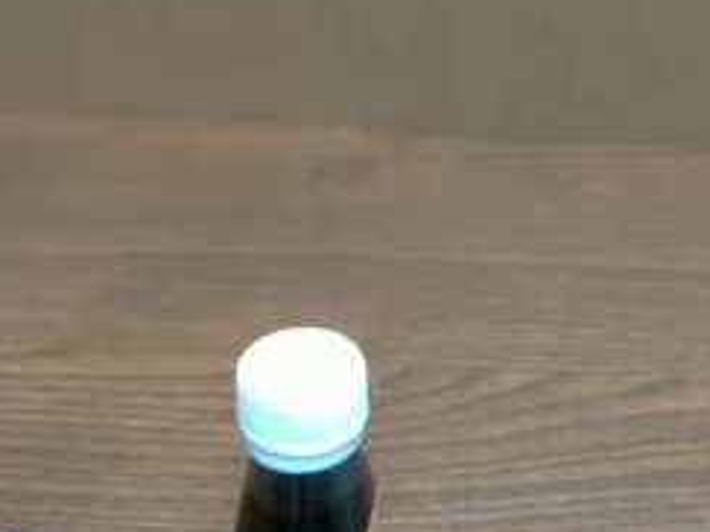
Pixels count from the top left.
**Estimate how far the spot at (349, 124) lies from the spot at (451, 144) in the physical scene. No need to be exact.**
0.07m

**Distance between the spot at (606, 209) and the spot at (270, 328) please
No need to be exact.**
0.21m

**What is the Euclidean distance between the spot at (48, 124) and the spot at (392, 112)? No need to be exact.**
0.21m

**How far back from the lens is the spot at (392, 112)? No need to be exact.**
0.61m

